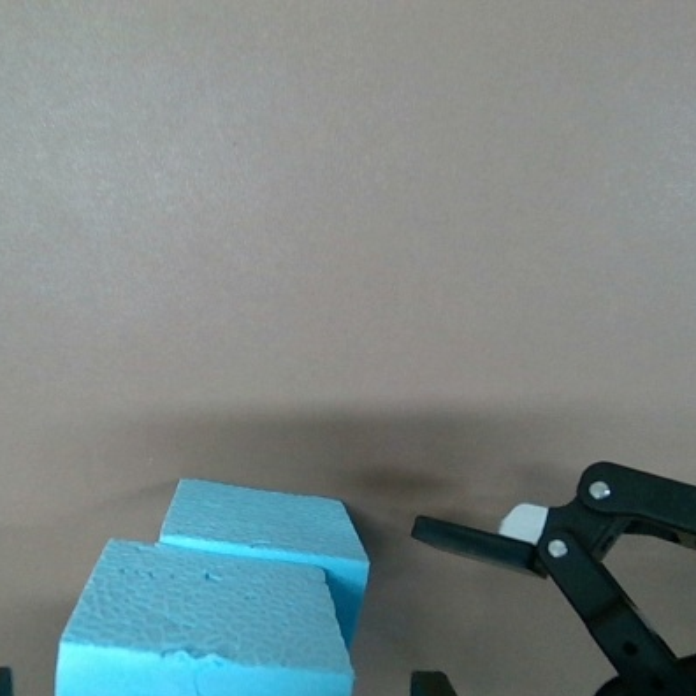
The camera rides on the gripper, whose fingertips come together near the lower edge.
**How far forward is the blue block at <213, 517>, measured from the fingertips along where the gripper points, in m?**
0.038 metres

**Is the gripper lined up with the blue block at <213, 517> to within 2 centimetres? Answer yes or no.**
no

